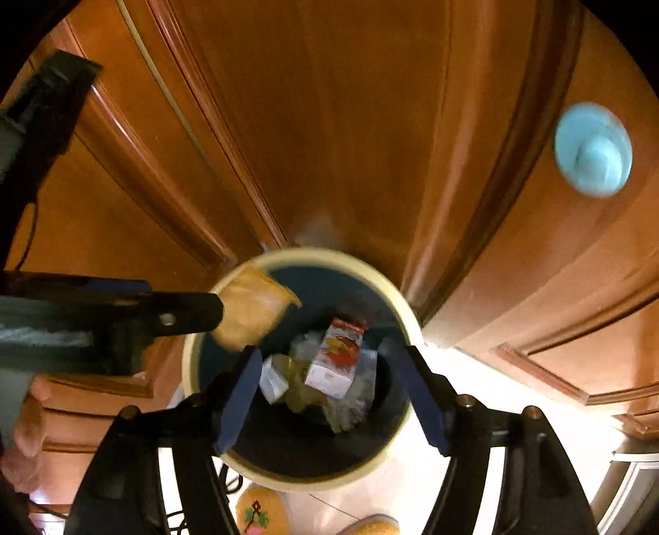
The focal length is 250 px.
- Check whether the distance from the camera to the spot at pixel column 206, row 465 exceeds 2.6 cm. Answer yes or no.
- Yes
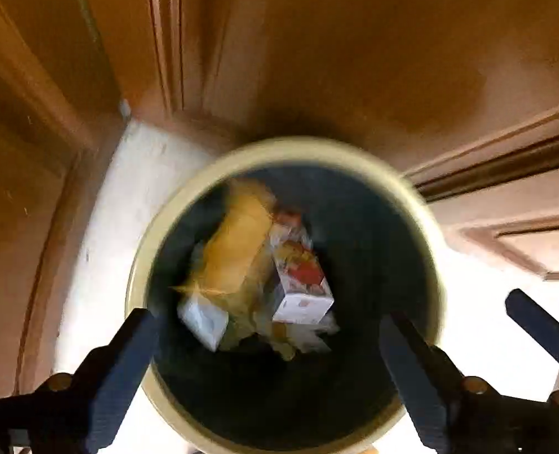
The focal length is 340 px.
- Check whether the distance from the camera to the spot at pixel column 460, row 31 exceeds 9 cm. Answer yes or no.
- Yes
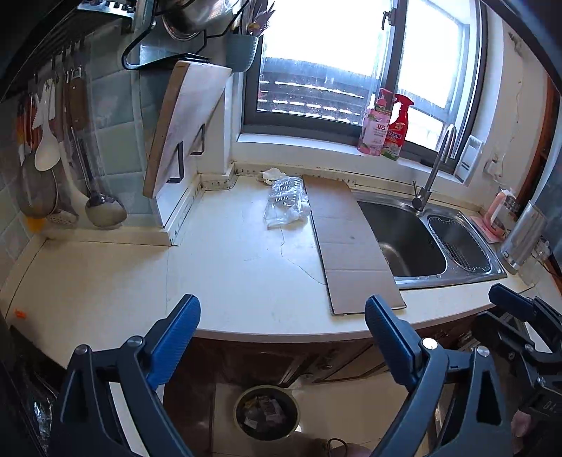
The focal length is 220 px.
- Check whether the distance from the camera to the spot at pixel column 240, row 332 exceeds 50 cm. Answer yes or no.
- No
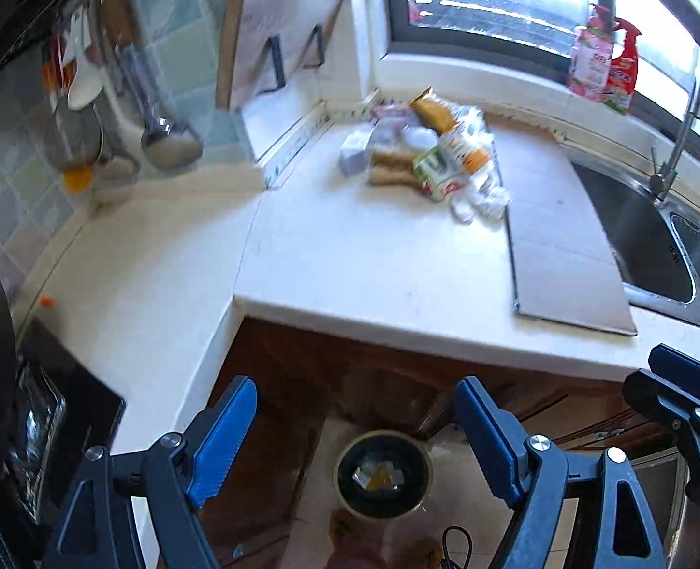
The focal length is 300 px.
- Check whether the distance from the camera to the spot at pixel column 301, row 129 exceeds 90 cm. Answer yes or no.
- No
